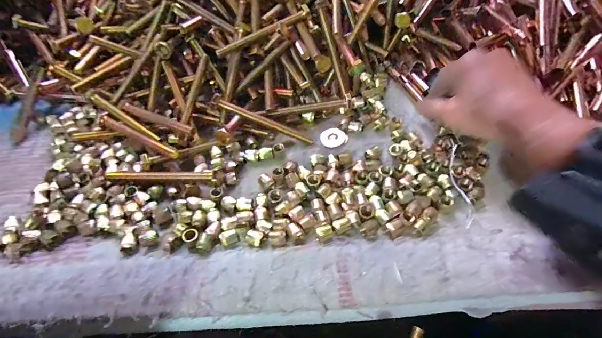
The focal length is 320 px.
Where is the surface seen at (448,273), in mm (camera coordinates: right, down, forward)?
(105, 75, 230)

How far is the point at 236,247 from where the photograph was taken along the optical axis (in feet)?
0.844

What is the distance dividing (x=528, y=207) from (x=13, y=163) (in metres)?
0.455

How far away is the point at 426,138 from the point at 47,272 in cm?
34.8

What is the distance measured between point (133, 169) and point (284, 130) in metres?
0.150

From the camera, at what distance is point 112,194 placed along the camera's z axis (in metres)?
0.288

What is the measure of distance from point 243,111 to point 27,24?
0.293m

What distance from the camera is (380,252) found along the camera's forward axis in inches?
9.76

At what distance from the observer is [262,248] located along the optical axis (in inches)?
10.10

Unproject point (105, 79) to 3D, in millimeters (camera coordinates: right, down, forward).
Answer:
(-231, -106, 380)

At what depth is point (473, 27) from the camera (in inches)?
14.28

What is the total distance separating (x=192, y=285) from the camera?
240 millimetres

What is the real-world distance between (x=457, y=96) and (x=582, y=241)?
0.140 m

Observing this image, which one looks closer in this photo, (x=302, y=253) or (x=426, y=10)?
(x=302, y=253)

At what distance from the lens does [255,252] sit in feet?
0.835

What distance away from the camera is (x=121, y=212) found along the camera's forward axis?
28.0 centimetres

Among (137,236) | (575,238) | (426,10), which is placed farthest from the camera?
(426,10)

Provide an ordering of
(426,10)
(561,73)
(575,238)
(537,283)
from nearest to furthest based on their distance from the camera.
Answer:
(575,238) < (537,283) < (561,73) < (426,10)

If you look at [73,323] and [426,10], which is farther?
[426,10]

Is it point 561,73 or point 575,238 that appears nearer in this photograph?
point 575,238

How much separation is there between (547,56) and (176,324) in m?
0.408

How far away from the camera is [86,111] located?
1.200 ft

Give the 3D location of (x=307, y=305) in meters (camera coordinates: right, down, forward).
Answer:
(0.005, 0.100, 0.236)
